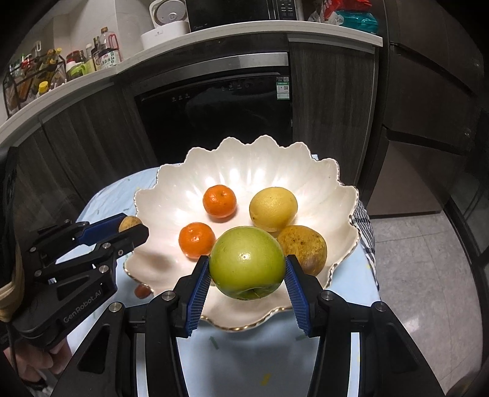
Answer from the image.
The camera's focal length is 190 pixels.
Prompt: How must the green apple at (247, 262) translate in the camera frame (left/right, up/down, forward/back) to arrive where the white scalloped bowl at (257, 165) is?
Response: 0.7 in to the right, 4.0 in up and 8.4 in forward

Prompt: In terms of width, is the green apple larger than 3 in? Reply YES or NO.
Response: NO

